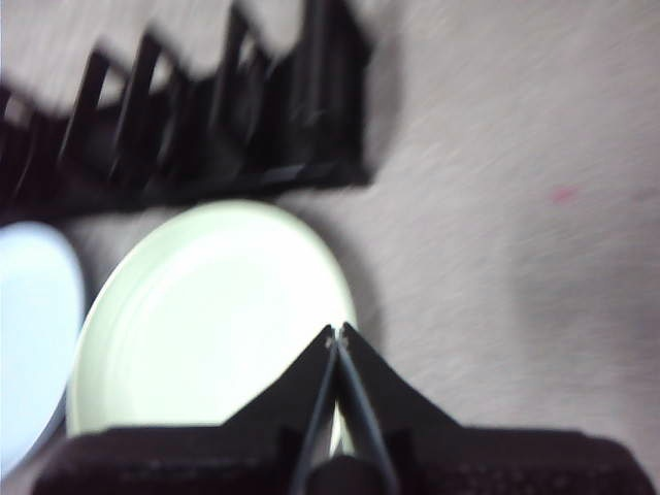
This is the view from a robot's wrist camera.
How far to go forward till I'm level with the blue plate at [31, 330] (mm)? Roughly is fine. 212 millimeters
How far must the arm move sideways so the gripper is aligned with the blue plate at [31, 330] (mm)? Roughly is fine. 247 millimeters left
Tell me the gap between the fingertips and the green plate at [207, 321]. Answer in mm. Roughly is fine. 202 millimeters
